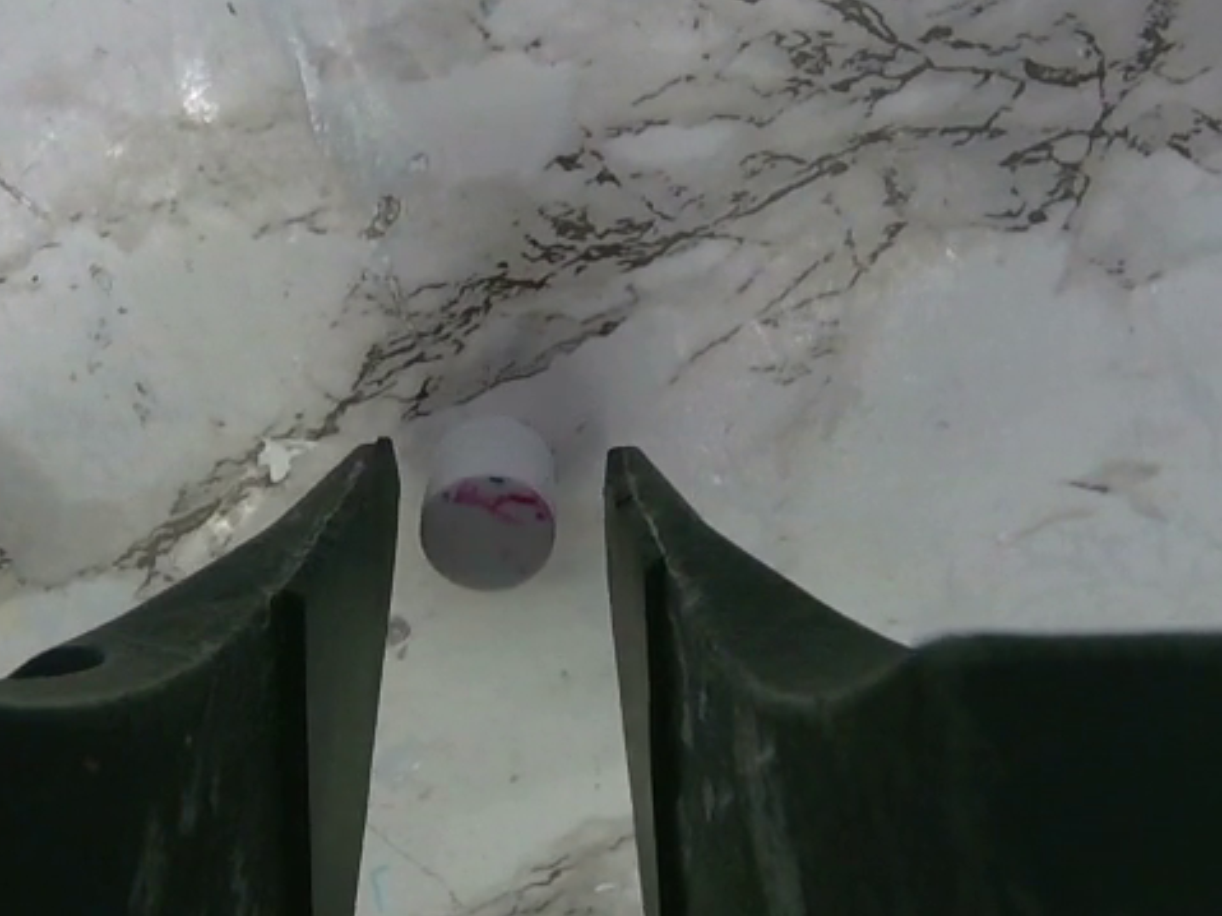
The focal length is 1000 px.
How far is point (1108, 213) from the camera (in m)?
0.150
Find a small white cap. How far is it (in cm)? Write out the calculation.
Position in the image: (488, 506)
Edge pixels: (488, 419), (488, 588)
Size in the image = 588 - 419 = 169 px
Physical size ≈ 2.6 cm
Depth = focal length * physical size / size in the image = 1000 * 2.6 / 169 = 15.4 cm
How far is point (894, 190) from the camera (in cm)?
14.9
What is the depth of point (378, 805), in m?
0.186
